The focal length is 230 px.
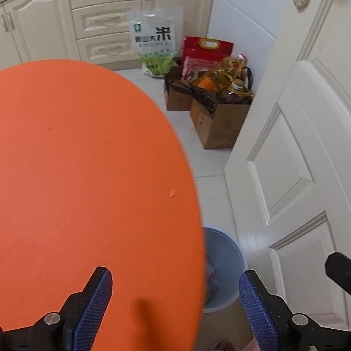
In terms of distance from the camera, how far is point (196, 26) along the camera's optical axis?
1.253 m

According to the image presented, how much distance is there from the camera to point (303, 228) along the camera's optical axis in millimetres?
484

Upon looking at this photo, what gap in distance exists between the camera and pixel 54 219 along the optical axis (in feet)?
0.550

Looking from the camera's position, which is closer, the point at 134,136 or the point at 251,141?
the point at 134,136

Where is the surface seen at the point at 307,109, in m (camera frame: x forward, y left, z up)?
(0.447, -0.285, 0.156)

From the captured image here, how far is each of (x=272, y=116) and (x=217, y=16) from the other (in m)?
0.908

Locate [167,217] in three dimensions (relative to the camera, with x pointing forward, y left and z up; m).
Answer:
(0.175, 0.007, -0.032)

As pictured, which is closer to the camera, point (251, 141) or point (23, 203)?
point (23, 203)

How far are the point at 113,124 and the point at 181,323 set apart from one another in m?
0.186

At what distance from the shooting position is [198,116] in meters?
1.122

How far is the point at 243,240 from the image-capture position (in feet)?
2.810

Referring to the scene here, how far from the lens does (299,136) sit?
0.491 m

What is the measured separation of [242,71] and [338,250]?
79.7 cm

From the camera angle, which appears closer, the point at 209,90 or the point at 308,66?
the point at 308,66

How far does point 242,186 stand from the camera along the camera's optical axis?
860mm

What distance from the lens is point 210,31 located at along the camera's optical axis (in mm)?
1247

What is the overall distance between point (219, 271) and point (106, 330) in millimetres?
709

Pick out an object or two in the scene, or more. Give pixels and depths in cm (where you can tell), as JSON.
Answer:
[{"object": "round orange table", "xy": [42, 175], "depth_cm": 18.9}, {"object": "cream cabinets", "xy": [24, 30]}, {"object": "rice bag", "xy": [155, 40], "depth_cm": 120.7}, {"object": "bin", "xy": [223, 265], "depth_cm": 72.6}]
